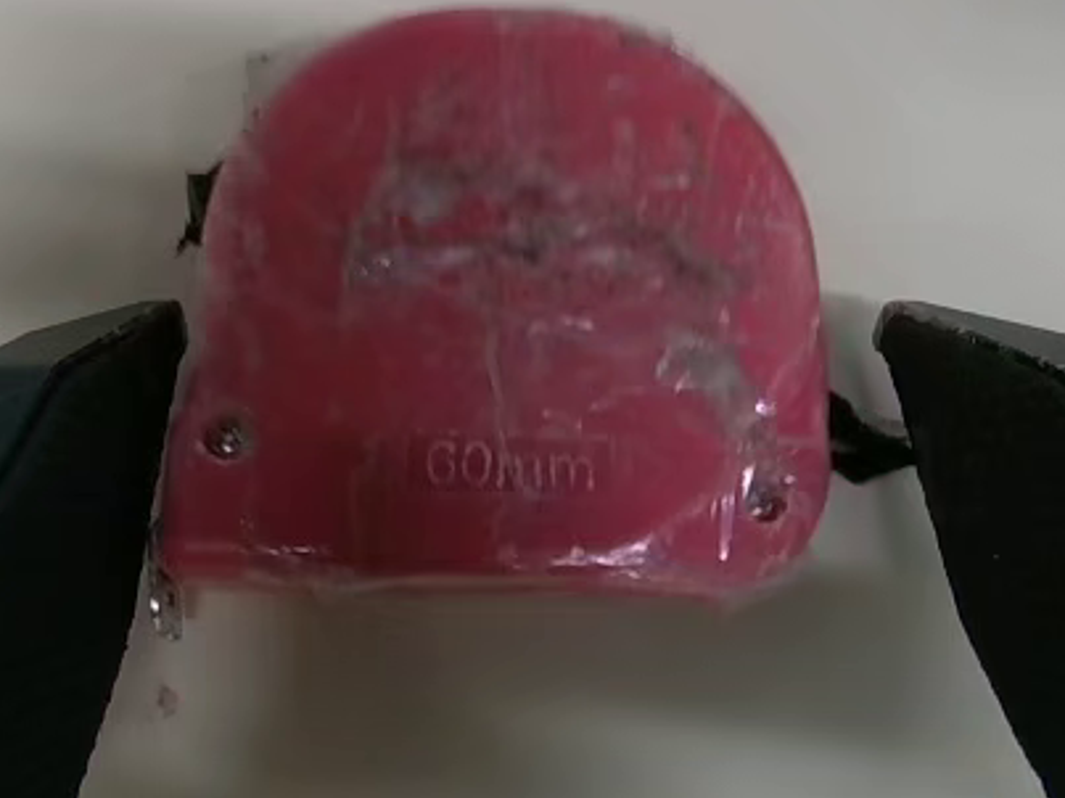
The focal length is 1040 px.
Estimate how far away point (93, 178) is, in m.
0.11
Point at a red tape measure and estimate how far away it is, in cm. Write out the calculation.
Position in the image: (508, 339)
Opposite edges: (201, 295), (817, 306)
Apparent span = √((817 - 201)² + (306 - 295)²) = 616 px
Real span ≈ 5.3 cm
Depth = focal length · real span / apparent span = 1040 · 5.3 / 616 = 8.9 cm
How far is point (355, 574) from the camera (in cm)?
8.0
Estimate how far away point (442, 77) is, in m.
0.09
